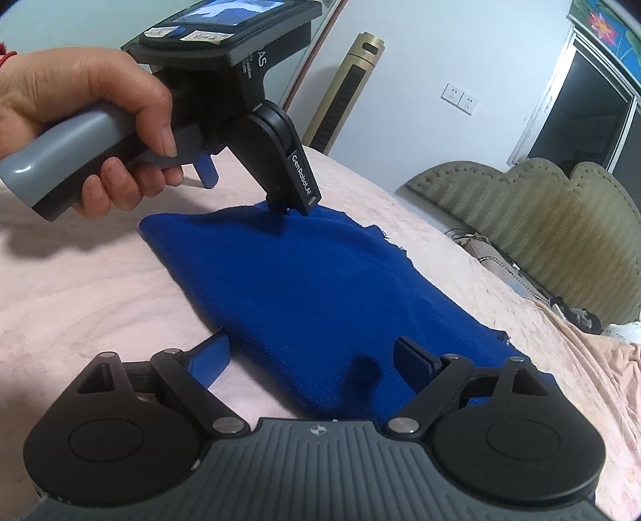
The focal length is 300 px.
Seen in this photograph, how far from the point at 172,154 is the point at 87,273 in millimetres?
92

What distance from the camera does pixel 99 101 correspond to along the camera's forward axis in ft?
0.29

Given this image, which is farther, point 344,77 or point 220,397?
point 344,77

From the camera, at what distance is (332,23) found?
115.3 centimetres

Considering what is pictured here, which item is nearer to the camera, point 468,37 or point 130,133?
point 130,133

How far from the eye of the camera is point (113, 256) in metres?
0.16

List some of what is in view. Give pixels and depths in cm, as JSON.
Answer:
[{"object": "gold tower fan", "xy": [344, 92], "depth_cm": 108.4}]

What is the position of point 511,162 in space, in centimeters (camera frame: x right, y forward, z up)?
(95.9, 118.3, 52.9)

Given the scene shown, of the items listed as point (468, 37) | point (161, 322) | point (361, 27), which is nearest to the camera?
point (161, 322)

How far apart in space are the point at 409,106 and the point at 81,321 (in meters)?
1.51

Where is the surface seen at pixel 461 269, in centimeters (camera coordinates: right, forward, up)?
(26.9, 51.6, -0.1)

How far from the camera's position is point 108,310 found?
0.430 feet

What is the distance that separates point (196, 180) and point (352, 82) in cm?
105.1

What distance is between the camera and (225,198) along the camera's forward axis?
29.8 centimetres

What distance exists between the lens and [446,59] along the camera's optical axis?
1098mm

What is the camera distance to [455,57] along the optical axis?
107.8 centimetres

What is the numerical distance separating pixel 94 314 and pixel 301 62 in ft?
5.16

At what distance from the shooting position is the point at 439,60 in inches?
43.76
